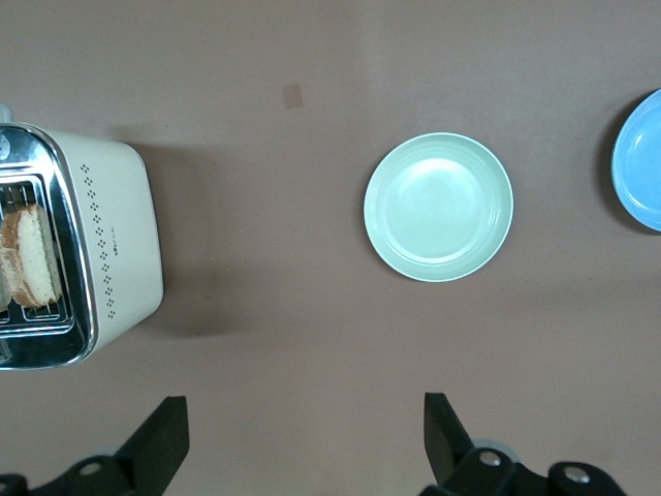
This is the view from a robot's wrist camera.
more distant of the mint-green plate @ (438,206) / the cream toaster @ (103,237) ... the mint-green plate
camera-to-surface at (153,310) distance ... 0.553 meters
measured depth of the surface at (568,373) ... 0.593 meters
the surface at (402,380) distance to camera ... 0.602 meters
